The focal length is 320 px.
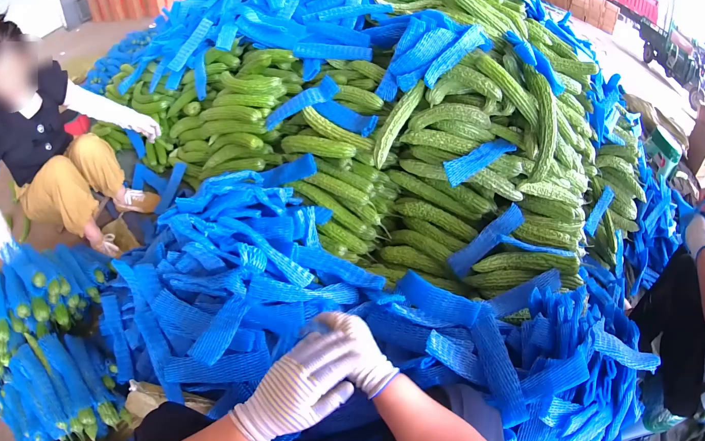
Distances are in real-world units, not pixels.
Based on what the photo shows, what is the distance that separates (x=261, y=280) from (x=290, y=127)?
0.496 metres

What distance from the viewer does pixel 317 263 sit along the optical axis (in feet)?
2.347

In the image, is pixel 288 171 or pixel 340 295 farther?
pixel 288 171

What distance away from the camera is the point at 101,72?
1.538m

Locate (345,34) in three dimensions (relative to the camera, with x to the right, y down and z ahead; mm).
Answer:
(-4, -562, 838)

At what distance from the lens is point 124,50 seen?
1703 millimetres

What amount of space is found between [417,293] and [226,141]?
745mm

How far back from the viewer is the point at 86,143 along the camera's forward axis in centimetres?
68.7

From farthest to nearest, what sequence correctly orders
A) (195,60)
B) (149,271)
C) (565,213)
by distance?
(195,60), (565,213), (149,271)

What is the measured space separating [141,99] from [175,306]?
40.22 inches

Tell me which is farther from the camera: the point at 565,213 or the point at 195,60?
the point at 195,60

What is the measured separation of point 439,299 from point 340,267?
23.4cm

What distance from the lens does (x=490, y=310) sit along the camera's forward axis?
60.4cm

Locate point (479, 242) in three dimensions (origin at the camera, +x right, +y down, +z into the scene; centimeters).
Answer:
(32.7, 6.1, 76.3)

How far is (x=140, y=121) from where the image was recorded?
879 millimetres

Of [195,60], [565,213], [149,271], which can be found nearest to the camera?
[149,271]

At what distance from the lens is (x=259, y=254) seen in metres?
0.605

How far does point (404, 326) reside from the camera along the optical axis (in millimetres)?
617

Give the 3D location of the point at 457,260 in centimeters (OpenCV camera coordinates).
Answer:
(27.1, 10.6, 77.0)

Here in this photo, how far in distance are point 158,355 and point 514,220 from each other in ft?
2.996

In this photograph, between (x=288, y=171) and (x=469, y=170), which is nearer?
(x=469, y=170)

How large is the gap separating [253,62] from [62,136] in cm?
71.5

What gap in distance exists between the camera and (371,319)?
652mm
